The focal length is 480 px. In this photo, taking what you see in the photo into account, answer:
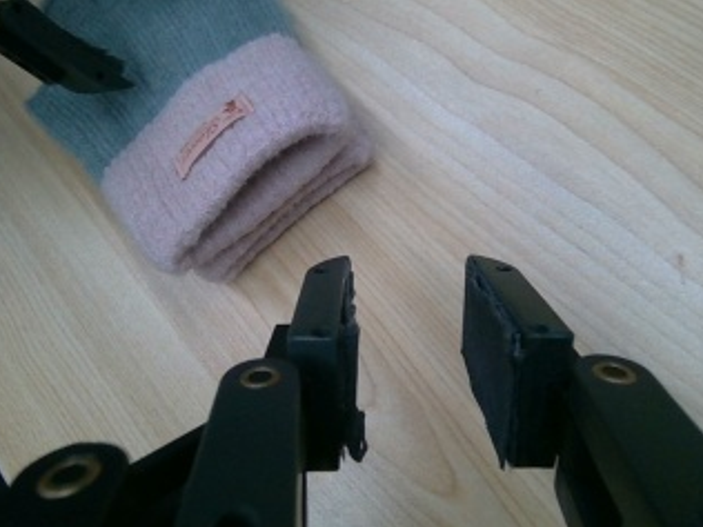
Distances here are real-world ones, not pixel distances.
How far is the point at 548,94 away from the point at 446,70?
0.128ft

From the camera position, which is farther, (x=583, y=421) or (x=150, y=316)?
(x=150, y=316)

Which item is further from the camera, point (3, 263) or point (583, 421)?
point (3, 263)

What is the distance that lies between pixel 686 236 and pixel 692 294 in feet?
0.062

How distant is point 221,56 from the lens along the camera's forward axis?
0.623 ft

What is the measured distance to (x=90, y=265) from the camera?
191 mm

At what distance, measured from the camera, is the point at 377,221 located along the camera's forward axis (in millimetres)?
173

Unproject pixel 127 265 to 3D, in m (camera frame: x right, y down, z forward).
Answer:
(-0.085, 0.001, 0.187)

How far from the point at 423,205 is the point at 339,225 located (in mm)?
31

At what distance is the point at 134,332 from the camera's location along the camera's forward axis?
18.0 centimetres

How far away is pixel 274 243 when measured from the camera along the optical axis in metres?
0.178

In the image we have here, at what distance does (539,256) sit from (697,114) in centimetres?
7.4

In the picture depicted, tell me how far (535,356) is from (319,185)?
0.111 m

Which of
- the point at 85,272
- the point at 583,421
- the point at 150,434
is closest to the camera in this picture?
the point at 583,421

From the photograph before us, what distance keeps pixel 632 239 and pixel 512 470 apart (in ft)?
0.274

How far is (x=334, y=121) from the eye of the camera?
0.148 meters

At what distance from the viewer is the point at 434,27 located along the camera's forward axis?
18.8 cm

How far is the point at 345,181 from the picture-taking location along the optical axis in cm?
17.8

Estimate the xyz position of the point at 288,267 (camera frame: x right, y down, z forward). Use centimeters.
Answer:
(-2.3, 0.2, 17.5)

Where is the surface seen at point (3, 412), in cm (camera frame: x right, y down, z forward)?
(-12.9, 5.6, 18.3)

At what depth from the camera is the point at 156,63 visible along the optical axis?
193 millimetres

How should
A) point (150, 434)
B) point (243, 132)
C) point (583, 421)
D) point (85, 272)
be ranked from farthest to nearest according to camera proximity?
point (85, 272)
point (150, 434)
point (243, 132)
point (583, 421)
